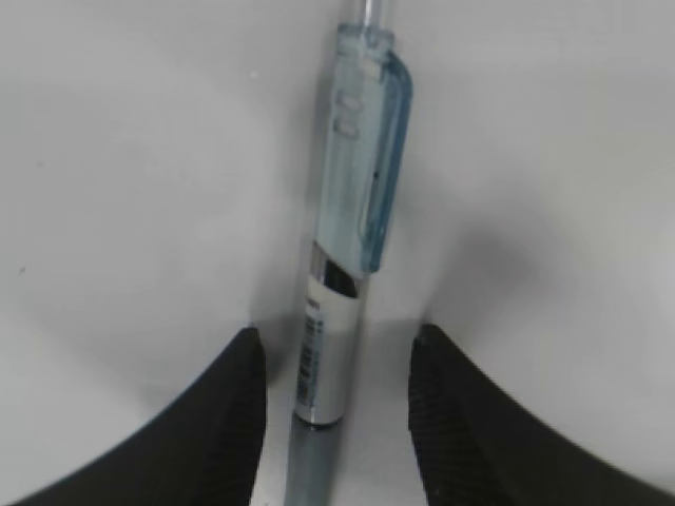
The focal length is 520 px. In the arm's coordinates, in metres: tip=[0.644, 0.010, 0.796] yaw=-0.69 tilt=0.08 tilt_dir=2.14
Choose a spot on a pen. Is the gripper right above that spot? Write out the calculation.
Pen: pixel (348, 286)
Spot straight below the gripper: (334, 341)
Error right in the picture ≈ 0.004 m
Error up in the picture ≈ 0.019 m
Picture right, in the arm's axes = (cos(yaw), sin(yaw)) = (cos(-0.69), sin(-0.69)) = (0.771, -0.637)
Picture up, in the arm's axes = (-sin(yaw), cos(yaw)) = (0.637, 0.771)
Move = error right × picture right + error up × picture up = 0.004 × (0.771, -0.637) + 0.019 × (0.637, 0.771) = (0.015, 0.012) m
New position = tip + move = (0.644, 0.010) + (0.015, 0.012) = (0.659, 0.022) m
Length of the move = √(0.015² + 0.012²) = 0.019 m
Lined up (within 0.02 m)? 0.019 < 0.02, so yes
